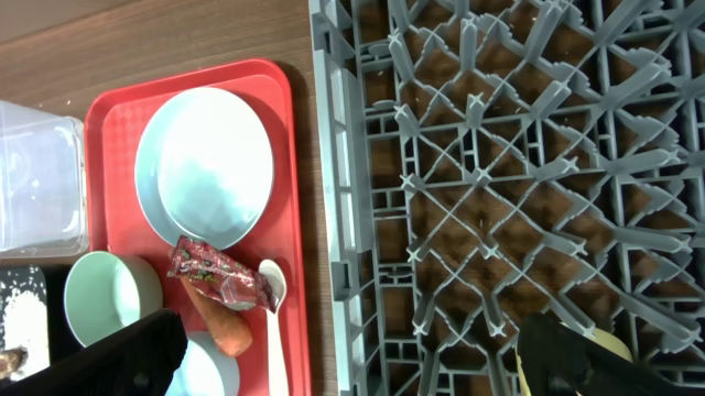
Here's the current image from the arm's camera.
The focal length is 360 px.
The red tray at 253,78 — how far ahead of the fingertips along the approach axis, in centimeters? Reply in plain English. The approach depth from the fingertips to the red tray at 253,78 is about 34.5 cm.
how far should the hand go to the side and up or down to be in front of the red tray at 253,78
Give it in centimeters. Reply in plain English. In the plane perpendicular to the gripper's axis, the tool must move to align with the red tray at 253,78 by 10.9 cm to the left and 2.7 cm up.
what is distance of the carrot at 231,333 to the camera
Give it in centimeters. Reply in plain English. In this image, the depth of the carrot at 231,333 is roughly 36.7 cm.
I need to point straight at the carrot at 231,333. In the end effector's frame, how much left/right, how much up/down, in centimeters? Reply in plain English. Aligning the claw with the carrot at 231,333 in the gripper's own frame takes 12.2 cm to the left and 21.0 cm down.
